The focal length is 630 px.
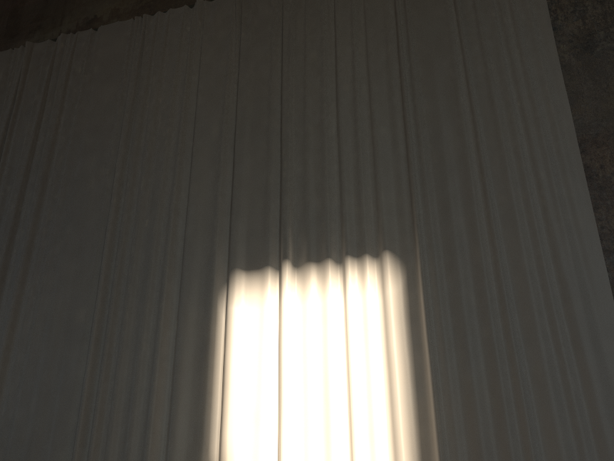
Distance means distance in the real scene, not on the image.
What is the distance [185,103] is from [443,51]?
313 centimetres

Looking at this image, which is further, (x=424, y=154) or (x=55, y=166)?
(x=55, y=166)

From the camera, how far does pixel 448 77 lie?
7.21 metres

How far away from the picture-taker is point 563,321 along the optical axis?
18.1 feet

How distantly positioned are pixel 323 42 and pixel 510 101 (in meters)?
2.40

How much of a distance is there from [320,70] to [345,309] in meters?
3.14

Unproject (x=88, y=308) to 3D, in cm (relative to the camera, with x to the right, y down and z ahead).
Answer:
(-243, 87, 683)

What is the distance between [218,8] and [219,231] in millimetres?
3527

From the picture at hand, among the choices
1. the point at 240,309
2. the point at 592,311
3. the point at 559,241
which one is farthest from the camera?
the point at 240,309

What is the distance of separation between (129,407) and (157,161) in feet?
10.0

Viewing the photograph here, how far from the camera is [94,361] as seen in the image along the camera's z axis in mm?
6437

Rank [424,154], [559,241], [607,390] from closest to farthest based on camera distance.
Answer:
[607,390]
[559,241]
[424,154]

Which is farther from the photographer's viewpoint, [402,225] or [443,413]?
[402,225]

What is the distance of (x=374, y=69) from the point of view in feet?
24.6

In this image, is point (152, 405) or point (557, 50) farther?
point (557, 50)

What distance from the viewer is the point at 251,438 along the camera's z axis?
5621 mm

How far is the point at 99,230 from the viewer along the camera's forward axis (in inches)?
289

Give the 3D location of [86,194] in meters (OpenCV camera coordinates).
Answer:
(-2.70, -0.44, 7.71)

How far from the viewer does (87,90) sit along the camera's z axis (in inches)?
341

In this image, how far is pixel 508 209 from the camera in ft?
20.4

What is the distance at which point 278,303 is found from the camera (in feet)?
20.8

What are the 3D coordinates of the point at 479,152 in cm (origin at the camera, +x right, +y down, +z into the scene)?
(175, -78, 657)

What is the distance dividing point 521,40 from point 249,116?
3113mm
